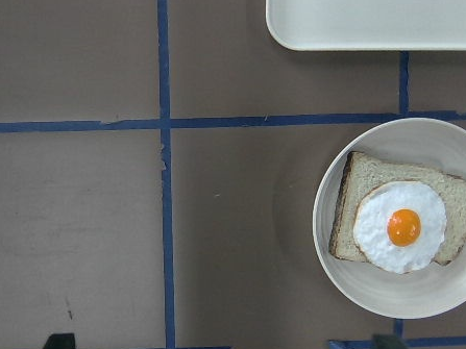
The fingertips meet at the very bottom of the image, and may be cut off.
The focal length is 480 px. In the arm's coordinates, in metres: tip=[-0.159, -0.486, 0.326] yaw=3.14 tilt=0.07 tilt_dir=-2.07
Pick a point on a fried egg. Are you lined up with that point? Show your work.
Fried egg: pixel (400, 217)
Going straight down, the gripper lands at: (186, 212)
Error right in the picture ~ 0.205 m
Error up in the picture ~ -0.006 m
Picture right, in the arm's axes = (cos(yaw), sin(yaw)) = (cos(3.14), sin(3.14)) = (-1.000, 0.002)
Picture up, in the arm's axes = (-sin(yaw), cos(yaw)) = (-0.002, -1.000)
Move = error right * picture right + error up * picture up = 0.205 * (-1.000, 0.002) + (-0.006) * (-0.002, -1.000) = (-0.205, 0.006) m
Goal = tip + move = (-0.159, -0.486) + (-0.205, 0.006) = (-0.364, -0.480) m
Distance to move = sqrt((-0.205)**2 + 0.006**2) = 0.205 m
Lined up (within 0.02 m)? 0.205 >= 0.02, so no
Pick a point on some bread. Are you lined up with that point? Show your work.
Bread: pixel (365, 173)
Going straight down, the gripper lands at: (186, 212)
Error right in the picture ~ 0.174 m
Error up in the picture ~ 0.036 m
Picture right, in the arm's axes = (cos(yaw), sin(yaw)) = (cos(3.14), sin(3.14)) = (-1.000, 0.002)
Picture up, in the arm's axes = (-sin(yaw), cos(yaw)) = (-0.002, -1.000)
Move = error right * picture right + error up * picture up = 0.174 * (-1.000, 0.002) + 0.036 * (-0.002, -1.000) = (-0.174, -0.036) m
Goal = tip + move = (-0.159, -0.486) + (-0.174, -0.036) = (-0.333, -0.522) m
Distance to move = sqrt((-0.174)**2 + (-0.036)**2) = 0.178 m
Lined up (within 0.02 m)? 0.178 >= 0.02, so no
